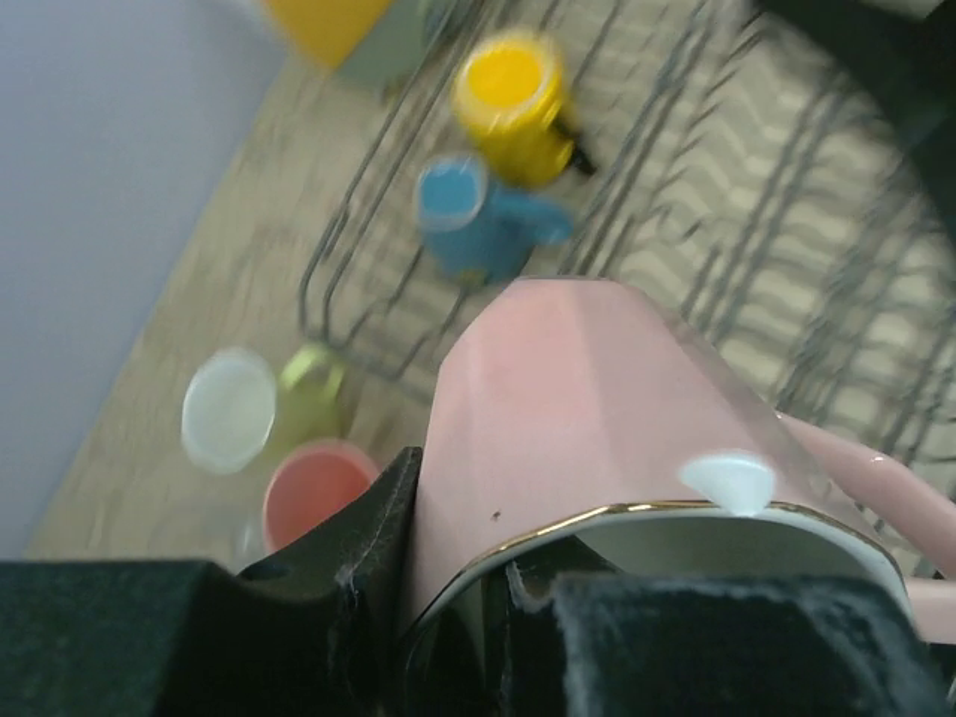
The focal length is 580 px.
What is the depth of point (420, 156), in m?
0.54
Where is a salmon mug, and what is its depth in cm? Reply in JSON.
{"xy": [592, 421], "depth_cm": 9.7}
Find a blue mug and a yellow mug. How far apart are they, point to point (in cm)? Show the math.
Blue mug: pixel (483, 227), depth ≈ 41.2 cm
Yellow mug: pixel (516, 112), depth ≈ 41.4 cm
Gap across the image ≈ 8.6 cm
Depth gap = 41.4 - 41.2 = 0.2 cm
Straight-line distance = sqrt(gap across the image^2 + depth gap^2) = sqrt(8.6^2 + 0.2^2) = 8.6 cm
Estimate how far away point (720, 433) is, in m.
0.09
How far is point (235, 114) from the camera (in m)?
0.60
